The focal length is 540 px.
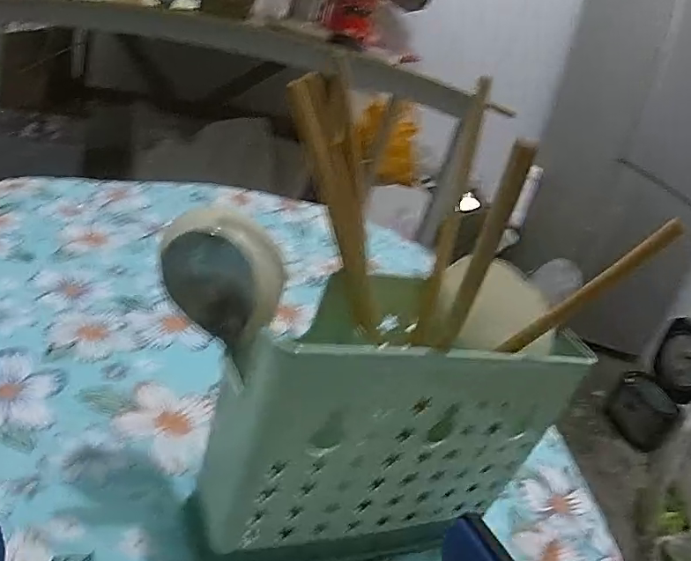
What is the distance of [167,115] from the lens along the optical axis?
4.536ft

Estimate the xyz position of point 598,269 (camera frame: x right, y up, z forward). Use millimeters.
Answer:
(978, 78, 1930)

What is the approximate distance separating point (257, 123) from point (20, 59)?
2.451 feet

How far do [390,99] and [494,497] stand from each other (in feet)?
4.225

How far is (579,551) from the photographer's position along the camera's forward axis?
1.052ft

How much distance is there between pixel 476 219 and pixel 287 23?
1131 millimetres

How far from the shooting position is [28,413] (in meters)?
0.263

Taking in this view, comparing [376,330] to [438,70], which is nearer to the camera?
[376,330]

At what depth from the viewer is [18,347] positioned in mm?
306

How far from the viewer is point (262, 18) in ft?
3.930

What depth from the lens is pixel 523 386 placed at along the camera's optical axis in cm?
23.8

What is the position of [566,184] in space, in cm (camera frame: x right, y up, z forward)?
(91.0, 41.0, 206.5)

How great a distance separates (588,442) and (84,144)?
1.549 meters

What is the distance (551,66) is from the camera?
2178 mm

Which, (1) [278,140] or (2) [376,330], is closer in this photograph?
(2) [376,330]

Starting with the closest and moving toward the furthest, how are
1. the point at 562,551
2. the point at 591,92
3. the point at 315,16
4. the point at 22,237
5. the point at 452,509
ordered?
the point at 452,509
the point at 562,551
the point at 22,237
the point at 315,16
the point at 591,92

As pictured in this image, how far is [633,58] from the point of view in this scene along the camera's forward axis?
68.12 inches

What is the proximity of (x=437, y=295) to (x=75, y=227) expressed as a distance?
37.5cm

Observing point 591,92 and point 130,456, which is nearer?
point 130,456

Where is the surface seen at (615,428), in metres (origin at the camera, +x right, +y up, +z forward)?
(0.921, -0.434, 1.598)

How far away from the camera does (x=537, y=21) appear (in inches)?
81.79

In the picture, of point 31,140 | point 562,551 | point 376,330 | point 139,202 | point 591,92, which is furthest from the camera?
point 591,92

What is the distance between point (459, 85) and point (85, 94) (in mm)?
1476
